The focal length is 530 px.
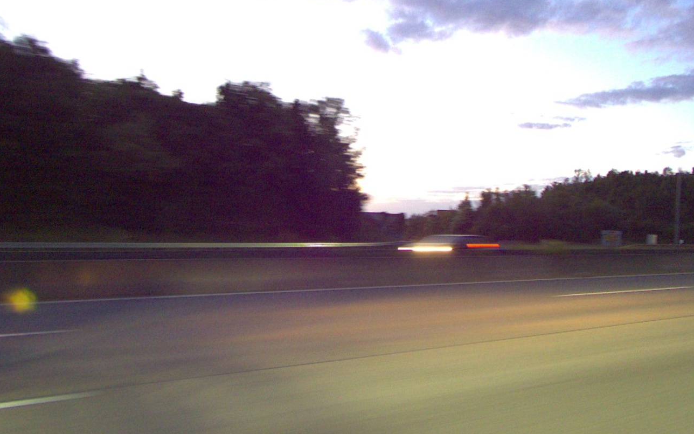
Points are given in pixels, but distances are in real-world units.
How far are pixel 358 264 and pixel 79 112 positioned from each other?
3496 centimetres

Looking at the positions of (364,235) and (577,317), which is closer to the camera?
(577,317)

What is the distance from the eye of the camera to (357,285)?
15.1 m

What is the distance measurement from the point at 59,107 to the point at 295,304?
1186 inches

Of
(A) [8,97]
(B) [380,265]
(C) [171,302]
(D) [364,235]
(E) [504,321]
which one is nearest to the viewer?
(E) [504,321]

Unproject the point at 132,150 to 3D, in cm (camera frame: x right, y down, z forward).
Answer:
(-1530, -451, 3795)

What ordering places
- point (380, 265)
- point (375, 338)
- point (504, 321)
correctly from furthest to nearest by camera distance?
1. point (380, 265)
2. point (504, 321)
3. point (375, 338)

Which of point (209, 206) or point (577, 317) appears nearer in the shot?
point (577, 317)

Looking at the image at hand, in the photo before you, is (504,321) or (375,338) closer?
(375,338)

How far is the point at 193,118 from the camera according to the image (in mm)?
42652

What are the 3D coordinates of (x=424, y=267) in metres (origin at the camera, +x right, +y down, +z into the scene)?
(2.44, 1.54, 16.73)

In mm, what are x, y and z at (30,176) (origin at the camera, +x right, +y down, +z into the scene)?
(-20276, -2456, 34075)

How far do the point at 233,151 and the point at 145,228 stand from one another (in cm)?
1072

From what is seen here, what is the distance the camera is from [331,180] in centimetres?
5143

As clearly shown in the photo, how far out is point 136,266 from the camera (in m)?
12.4

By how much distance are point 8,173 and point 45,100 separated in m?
4.96

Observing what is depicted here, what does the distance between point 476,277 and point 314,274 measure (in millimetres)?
5998

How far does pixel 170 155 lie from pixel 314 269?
2873cm

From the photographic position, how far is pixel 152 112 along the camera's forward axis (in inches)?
1572

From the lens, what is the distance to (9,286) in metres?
11.0

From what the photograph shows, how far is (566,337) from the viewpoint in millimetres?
7861

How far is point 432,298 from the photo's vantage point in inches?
485

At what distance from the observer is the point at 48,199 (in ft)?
114
